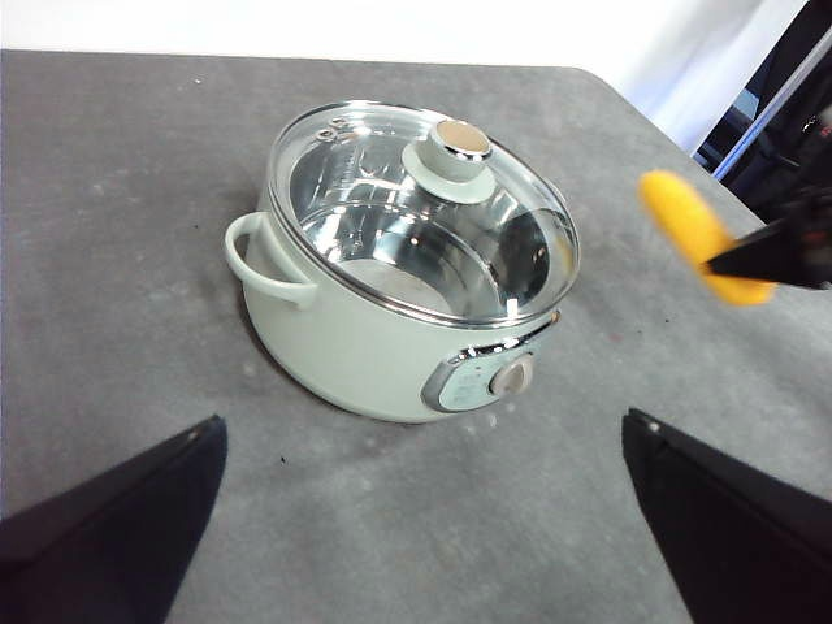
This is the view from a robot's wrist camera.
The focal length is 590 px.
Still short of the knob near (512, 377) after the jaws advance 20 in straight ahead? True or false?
false
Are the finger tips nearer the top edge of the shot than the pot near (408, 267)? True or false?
False.
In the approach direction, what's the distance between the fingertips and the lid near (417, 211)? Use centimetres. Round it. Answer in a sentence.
Looking down the gripper's axis, the fingertips are behind the lid near (417, 211) by 39 cm.
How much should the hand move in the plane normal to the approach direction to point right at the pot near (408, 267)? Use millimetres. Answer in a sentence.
In gripper coordinates, pointing the fingers straight at the pot near (408, 267) calls for a shift of 16 mm to the left and 81 mm down.
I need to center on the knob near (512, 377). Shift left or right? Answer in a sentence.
Measured against the claw, the knob near (512, 377) lies right.
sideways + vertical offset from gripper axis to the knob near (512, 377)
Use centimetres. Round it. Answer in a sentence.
Aligning the claw with the knob near (512, 377) in the end effector's frame takes 6 cm to the right and 12 cm down.
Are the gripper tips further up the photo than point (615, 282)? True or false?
False.
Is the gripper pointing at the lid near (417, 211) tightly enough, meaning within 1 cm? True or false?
false
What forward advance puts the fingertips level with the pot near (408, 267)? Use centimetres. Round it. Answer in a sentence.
Ignoring sideways offset, the pot near (408, 267) is ahead of the fingertips along the gripper's axis by 42 cm.
